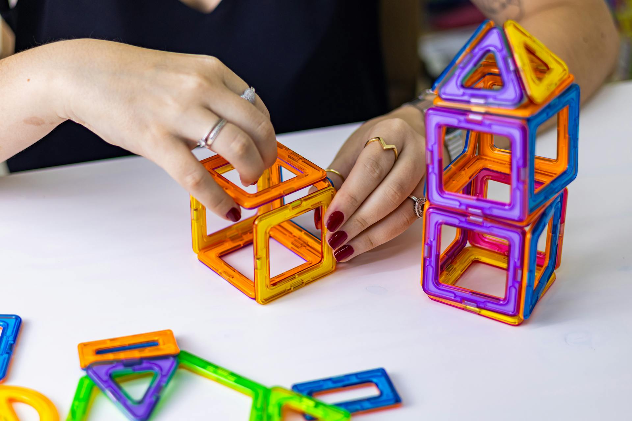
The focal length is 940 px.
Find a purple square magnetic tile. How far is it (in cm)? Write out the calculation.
Pixel: (480, 126)
Endpoints: (428, 110), (526, 217)
Apparent size = sqrt((526 - 428)^2 + (217 - 110)^2) = 145 px
Real size ≈ 8.7 cm
Depth = focal length * real size / apparent size = 940 * 8.7 / 145 = 56.4 cm
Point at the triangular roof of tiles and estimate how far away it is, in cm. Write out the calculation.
Pixel: (502, 73)
Endpoints: (434, 82), (566, 67)
Apparent size = sqrt((566 - 434)^2 + (82 - 67)^2) = 133 px
Real size ≈ 7.8 cm
Depth = focal length * real size / apparent size = 940 * 7.8 / 133 = 55.1 cm
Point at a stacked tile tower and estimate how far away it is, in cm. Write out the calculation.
Pixel: (535, 182)
Endpoints: (487, 316), (510, 21)
Apparent size = sqrt((510 - 487)^2 + (316 - 21)^2) = 296 px
Real size ≈ 18.5 cm
Depth = focal length * real size / apparent size = 940 * 18.5 / 296 = 58.8 cm
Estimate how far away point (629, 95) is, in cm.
89.6
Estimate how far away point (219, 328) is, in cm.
61.1
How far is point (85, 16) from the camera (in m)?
0.886
